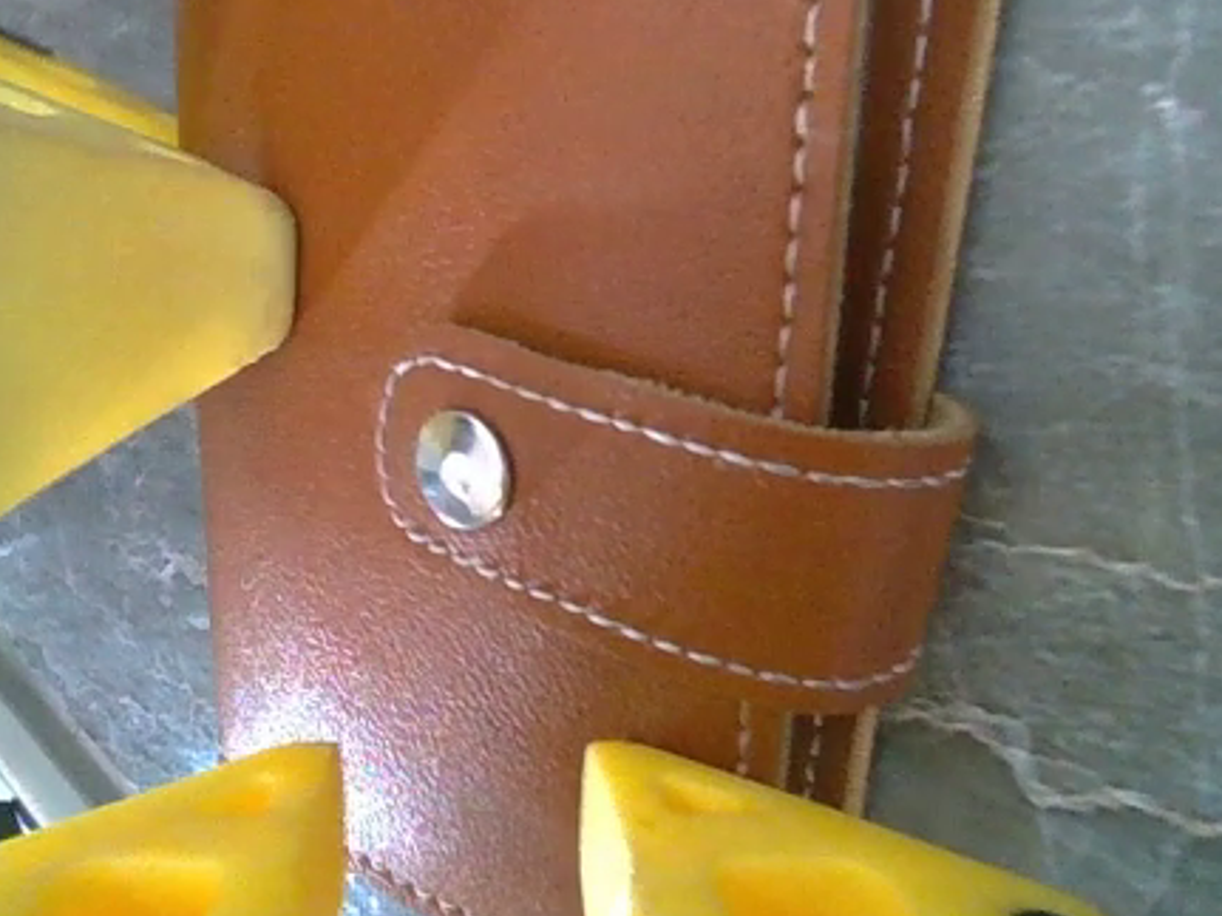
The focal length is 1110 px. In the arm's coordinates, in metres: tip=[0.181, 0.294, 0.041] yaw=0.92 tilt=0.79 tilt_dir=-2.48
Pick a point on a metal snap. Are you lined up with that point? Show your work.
Metal snap: pixel (455, 475)
Where the gripper would land, going straight down: (527, 754)
Offset right in the picture ≈ -0.004 m
Offset up in the picture ≈ 0.027 m
Picture right, in the arm's axes = (cos(yaw), sin(yaw)) = (cos(0.92), sin(0.92)) = (0.606, 0.796)
Picture up, in the arm's axes = (-sin(yaw), cos(yaw)) = (-0.796, 0.606)
Move = offset right × picture right + offset up × picture up = -0.004 × (0.606, 0.796) + 0.027 × (-0.796, 0.606) = (-0.024, 0.013) m
Goal = tip + move = (0.181, 0.294) + (-0.024, 0.013) = (0.157, 0.307) m
Distance to move = √((-0.024)² + 0.013²) = 0.027 m
Lined up (within 0.02 m)? 0.027 ≥ 0.02, so no
